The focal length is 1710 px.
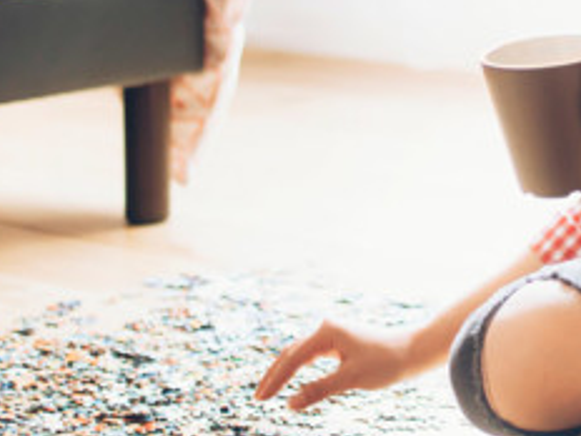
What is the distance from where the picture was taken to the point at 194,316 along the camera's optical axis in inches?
81.4

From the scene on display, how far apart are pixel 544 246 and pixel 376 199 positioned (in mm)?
1070

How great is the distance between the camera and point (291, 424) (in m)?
1.72

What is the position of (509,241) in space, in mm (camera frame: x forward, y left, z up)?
(2409, -309, -34)

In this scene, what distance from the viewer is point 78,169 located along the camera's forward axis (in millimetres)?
2913

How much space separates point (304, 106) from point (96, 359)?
1574 mm

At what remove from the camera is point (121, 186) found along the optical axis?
110 inches

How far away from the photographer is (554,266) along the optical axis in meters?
1.45

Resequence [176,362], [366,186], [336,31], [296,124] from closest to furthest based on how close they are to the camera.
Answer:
[176,362]
[366,186]
[296,124]
[336,31]

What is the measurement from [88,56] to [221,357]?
0.60 metres

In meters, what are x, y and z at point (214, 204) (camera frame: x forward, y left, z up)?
(2.63, 0.11, 0.02)

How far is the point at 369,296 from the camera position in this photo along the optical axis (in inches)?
84.7

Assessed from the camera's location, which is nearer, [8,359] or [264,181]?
[8,359]

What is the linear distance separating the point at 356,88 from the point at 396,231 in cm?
119

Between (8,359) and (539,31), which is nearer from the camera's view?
(8,359)

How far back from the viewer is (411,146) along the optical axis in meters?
3.04

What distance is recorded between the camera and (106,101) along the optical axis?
11.6 ft

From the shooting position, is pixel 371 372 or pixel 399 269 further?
pixel 399 269

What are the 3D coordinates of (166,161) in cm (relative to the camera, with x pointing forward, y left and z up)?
(253, 18, 8)

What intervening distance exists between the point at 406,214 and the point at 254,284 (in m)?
0.43

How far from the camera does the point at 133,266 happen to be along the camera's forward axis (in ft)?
7.57

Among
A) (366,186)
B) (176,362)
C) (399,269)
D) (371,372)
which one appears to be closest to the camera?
(371,372)

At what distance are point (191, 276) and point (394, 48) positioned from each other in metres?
1.76
